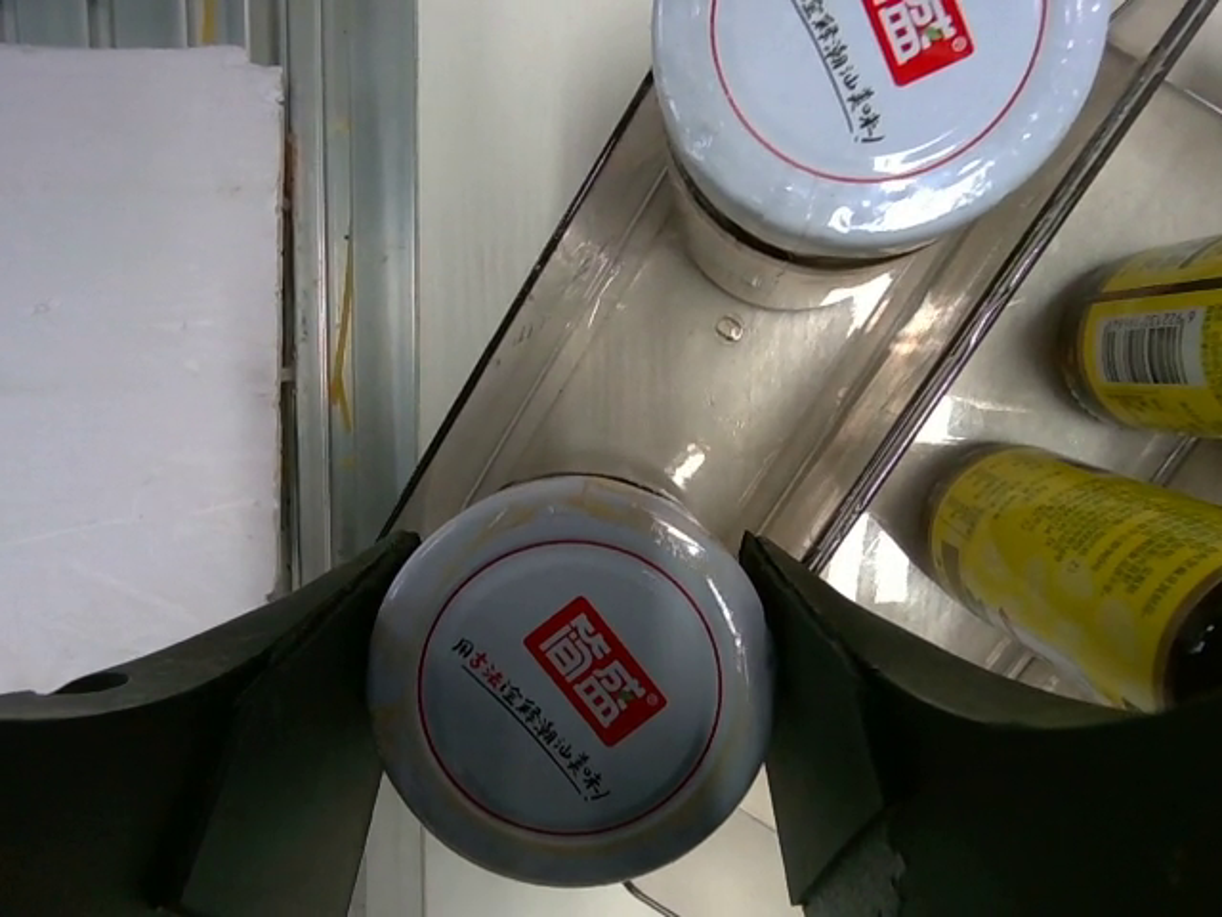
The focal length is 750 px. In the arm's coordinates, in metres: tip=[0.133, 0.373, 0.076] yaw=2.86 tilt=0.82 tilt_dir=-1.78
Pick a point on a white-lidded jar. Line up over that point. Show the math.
White-lidded jar: pixel (569, 703)
Where the gripper would land: (579, 552)
Error right in the picture ≈ 0.005 m
Error up in the picture ≈ -0.012 m
Picture right, in the arm's axes = (cos(yaw), sin(yaw)) = (cos(2.86), sin(2.86)) = (-0.961, 0.278)
Picture up, in the arm's axes = (-sin(yaw), cos(yaw)) = (-0.278, -0.961)
Move = error right × picture right + error up × picture up = 0.005 × (-0.961, 0.278) + (-0.012) × (-0.278, -0.961) = (-0.001, 0.013) m
Target = tip + move = (0.133, 0.373) + (-0.001, 0.013) = (0.132, 0.386) m
Length of the move = √((-0.001)² + 0.013²) = 0.013 m
Lined up to begin with (within 0.02 m)? 0.013 < 0.02, so yes
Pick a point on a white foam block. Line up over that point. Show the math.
White foam block: pixel (134, 344)
Where the gripper would land: (579, 552)
Error right in the picture ≈ -0.139 m
Error up in the picture ≈ 0.047 m
Picture right, in the arm's axes = (cos(yaw), sin(yaw)) = (cos(2.86), sin(2.86)) = (-0.961, 0.278)
Picture up, in the arm's axes = (-sin(yaw), cos(yaw)) = (-0.278, -0.961)
Move = error right × picture right + error up × picture up = -0.139 × (-0.961, 0.278) + 0.047 × (-0.278, -0.961) = (0.121, -0.084) m
Target = tip + move = (0.133, 0.373) + (0.121, -0.084) = (0.254, 0.289) m
Length of the move = √(0.121² + (-0.084)²) = 0.147 m
Lined up to begin with (within 0.02 m)? 0.147 ≥ 0.02, so no
